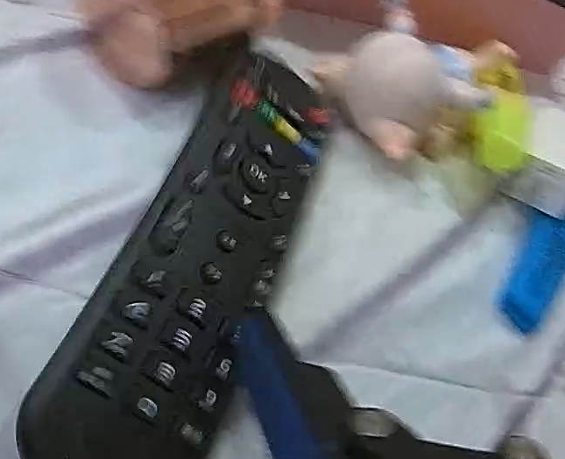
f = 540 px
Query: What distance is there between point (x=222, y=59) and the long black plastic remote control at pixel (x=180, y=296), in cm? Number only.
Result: 9.5
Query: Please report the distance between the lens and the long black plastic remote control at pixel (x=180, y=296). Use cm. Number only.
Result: 12.2
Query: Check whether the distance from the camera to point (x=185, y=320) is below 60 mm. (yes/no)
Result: No
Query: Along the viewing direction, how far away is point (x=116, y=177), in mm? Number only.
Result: 146
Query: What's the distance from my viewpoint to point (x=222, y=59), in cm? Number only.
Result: 18.1
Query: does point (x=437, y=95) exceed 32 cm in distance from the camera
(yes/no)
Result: No
